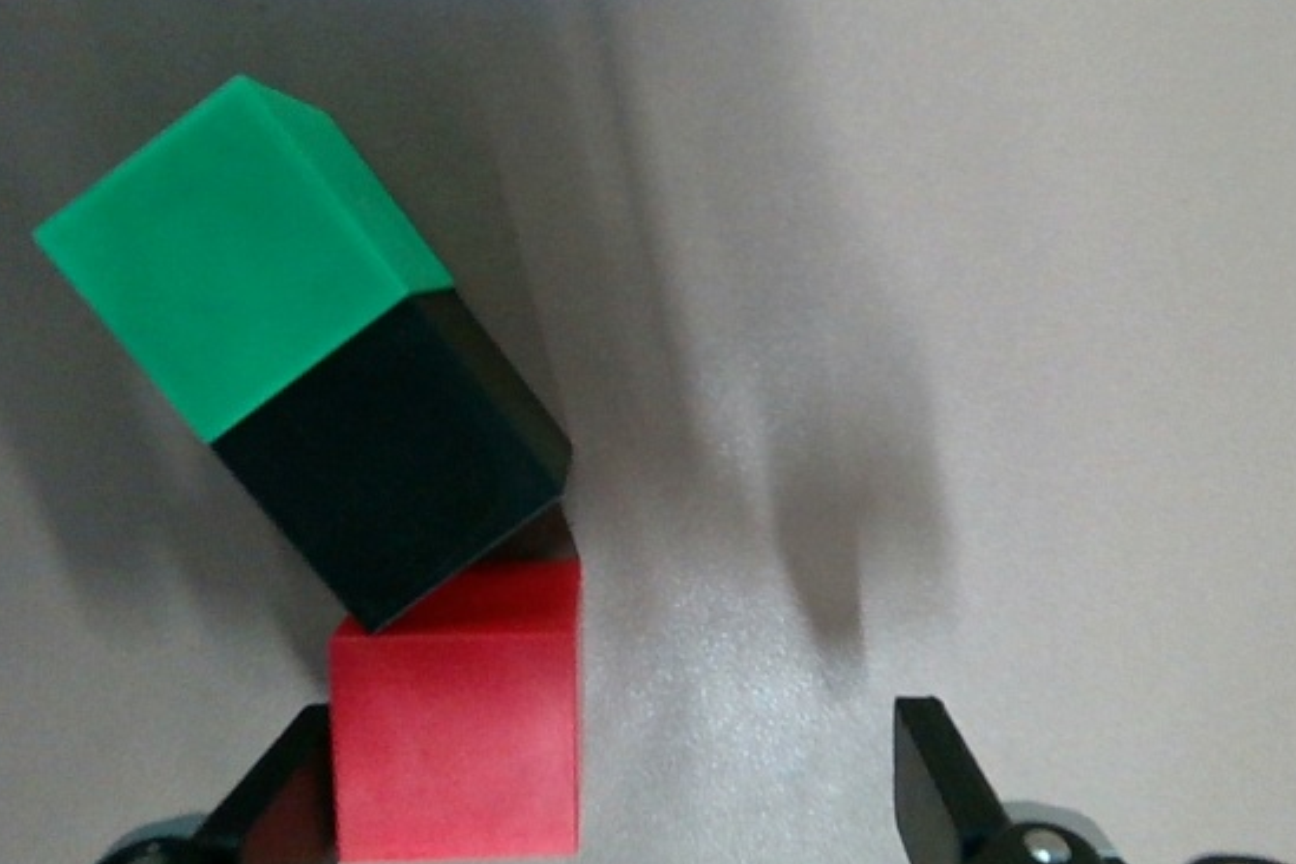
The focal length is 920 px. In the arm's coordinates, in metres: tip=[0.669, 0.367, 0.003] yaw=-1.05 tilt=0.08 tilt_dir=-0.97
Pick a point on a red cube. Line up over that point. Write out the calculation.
Red cube: at (456, 737)
Spot straight below the gripper: (625, 709)
Error right in the picture ≈ -0.025 m
Error up in the picture ≈ 0.013 m (measured parallel to the ground, though from here the point appears below the landing spot)
Picture right, in the arm's axes = (cos(yaw), sin(yaw)) = (cos(-1.05), sin(-1.05)) = (0.498, -0.867)
Picture up, in the arm's axes = (-sin(yaw), cos(yaw)) = (0.867, 0.498)
Move = error right * picture right + error up * picture up = -0.025 * (0.498, -0.867) + 0.013 * (0.867, 0.498) = (-0.001, 0.028) m
Target = tip + move = (0.669, 0.367) + (-0.001, 0.028) = (0.668, 0.395) m
Distance to move = sqrt((-0.001)^2 + 0.028^2) = 0.028 m
Lined up to begin with (within 0.02 m)? 0.028 >= 0.02, so no
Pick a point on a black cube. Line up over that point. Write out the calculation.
Black cube: at (397, 463)
Spot straight below the gripper: (625, 709)
Error right in the picture ≈ -0.031 m
Error up in the picture ≈ 0.053 m
Picture right, in the arm's axes = (cos(yaw), sin(yaw)) = (cos(-1.05), sin(-1.05)) = (0.498, -0.867)
Picture up, in the arm's axes = (-sin(yaw), cos(yaw)) = (0.867, 0.498)
Move = error right * picture right + error up * picture up = -0.031 * (0.498, -0.867) + 0.053 * (0.867, 0.498) = (0.031, 0.053) m
Target = tip + move = (0.669, 0.367) + (0.031, 0.053) = (0.700, 0.420) m
Distance to move = sqrt(0.031^2 + 0.053^2) = 0.061 m
Lined up to begin with (within 0.02 m)? 0.061 >= 0.02, so no
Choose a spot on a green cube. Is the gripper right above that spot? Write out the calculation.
Green cube: at (232, 265)
Spot straight below the gripper: (625, 709)
Error right in the picture ≈ -0.050 m
Error up in the picture ≈ 0.080 m
Picture right, in the arm's axes = (cos(yaw), sin(yaw)) = (cos(-1.05), sin(-1.05)) = (0.498, -0.867)
Picture up, in the arm's axes = (-sin(yaw), cos(yaw)) = (0.867, 0.498)
Move = error right * picture right + error up * picture up = -0.050 * (0.498, -0.867) + 0.080 * (0.867, 0.498) = (0.044, 0.083) m
Target = tip + move = (0.669, 0.367) + (0.044, 0.083) = (0.713, 0.450) m
Distance to move = sqrt(0.044^2 + 0.083^2) = 0.094 m
Lined up (within 0.02 m)? 0.094 >= 0.02, so no
